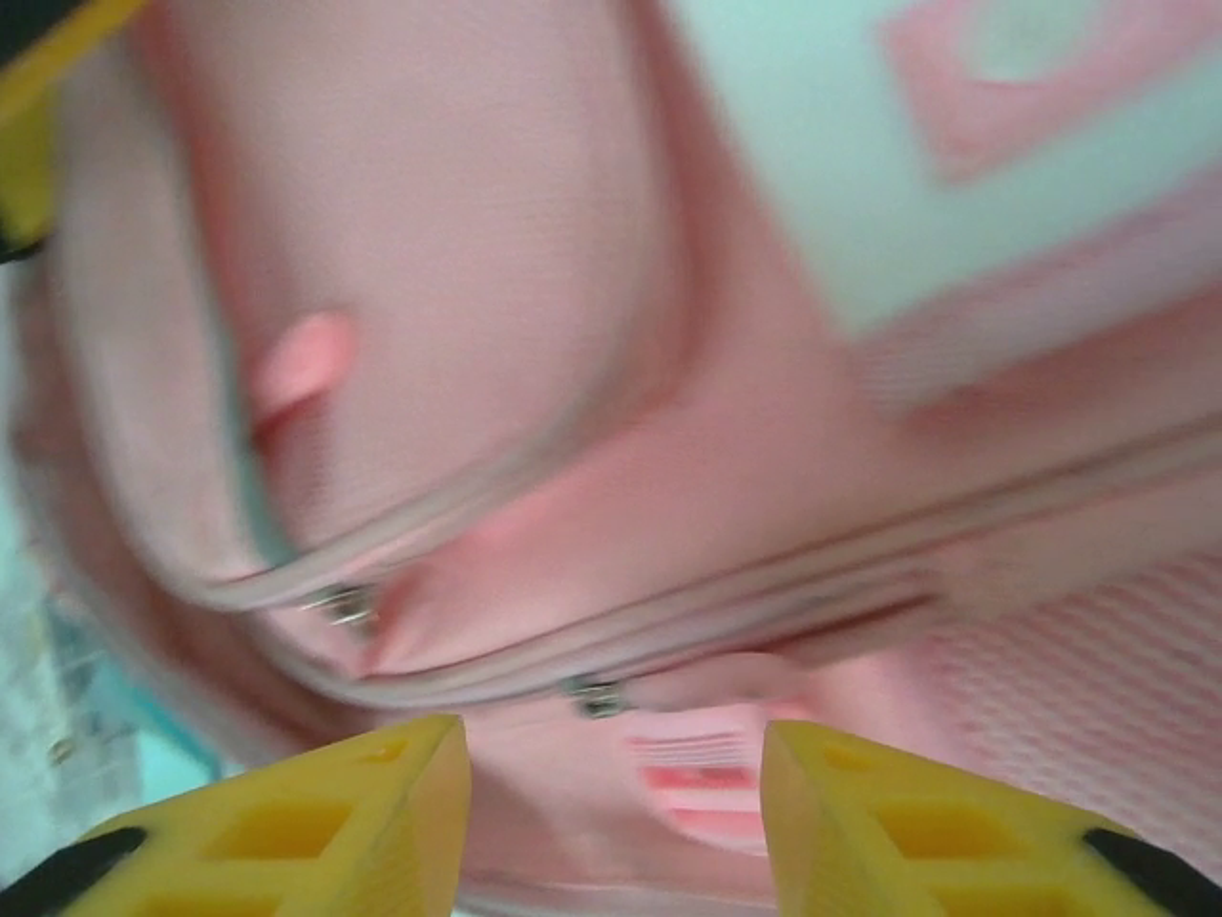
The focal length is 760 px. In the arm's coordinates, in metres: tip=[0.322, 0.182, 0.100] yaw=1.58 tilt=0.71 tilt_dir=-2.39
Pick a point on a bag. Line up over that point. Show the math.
Bag: at (340, 396)
Where the gripper would land: (723, 688)
Gap right in the image ≈ -0.070 m
Gap up in the image ≈ 0.051 m
Image right, in the arm's axes = (cos(yaw), sin(yaw)) = (cos(1.58), sin(1.58)) = (-0.009, 1.000)
Image up, in the arm's axes = (-sin(yaw), cos(yaw)) = (-1.000, -0.009)
Move = gap right × image right + gap up × image up = -0.070 × (-0.009, 1.000) + 0.051 × (-1.000, -0.009) = (-0.050, -0.070) m
New position = tip + move = (0.322, 0.182) + (-0.050, -0.070) = (0.272, 0.112) m
Distance to move = √((-0.050)² + (-0.070)²) = 0.086 m
Lined up before moving (within 0.02 m)? 0.086 ≥ 0.02, so no
